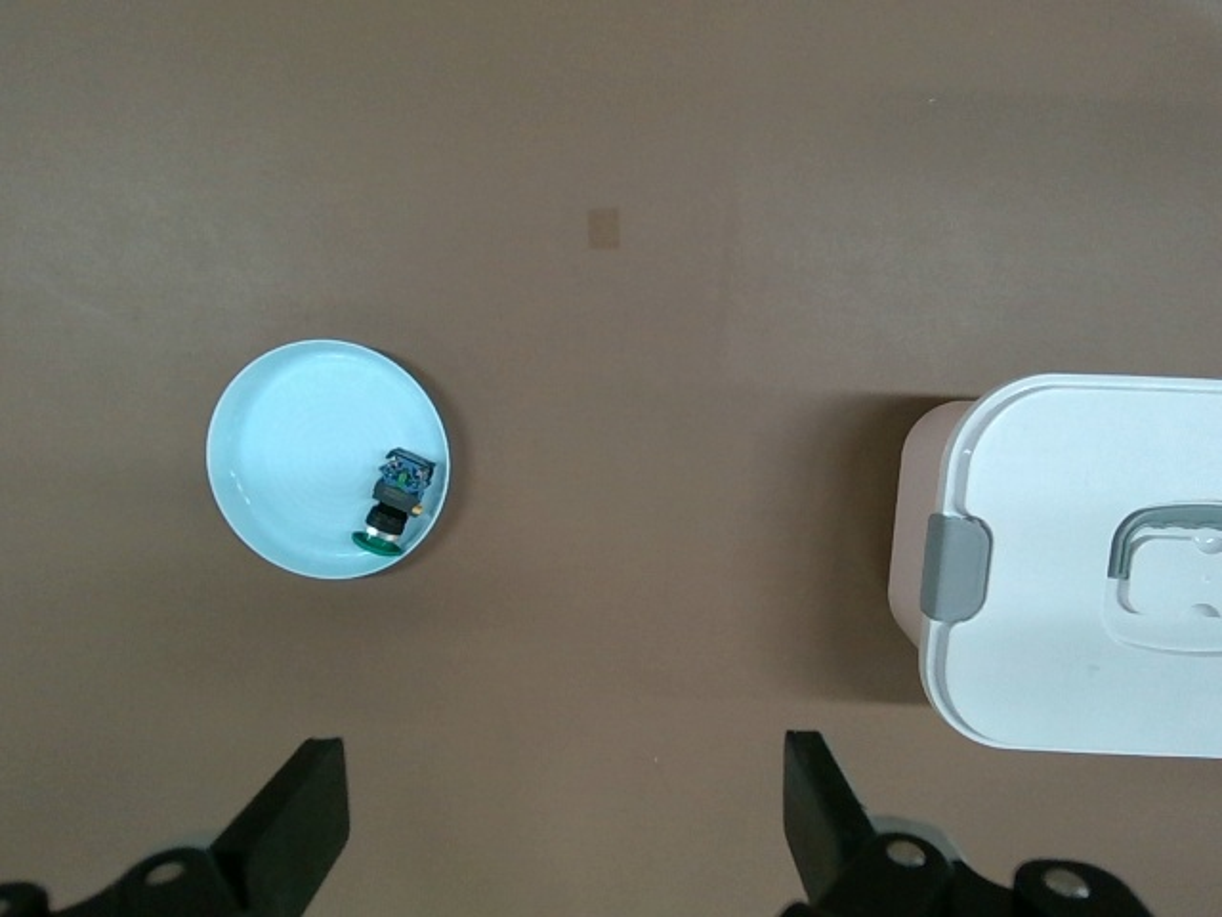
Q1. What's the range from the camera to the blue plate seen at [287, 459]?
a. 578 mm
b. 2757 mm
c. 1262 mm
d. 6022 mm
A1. a

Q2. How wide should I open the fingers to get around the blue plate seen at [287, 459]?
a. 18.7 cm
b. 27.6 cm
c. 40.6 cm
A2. a

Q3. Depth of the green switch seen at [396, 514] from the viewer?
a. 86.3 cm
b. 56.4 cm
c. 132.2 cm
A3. b

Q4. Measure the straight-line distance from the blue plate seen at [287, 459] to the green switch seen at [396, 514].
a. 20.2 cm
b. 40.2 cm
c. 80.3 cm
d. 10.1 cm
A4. d

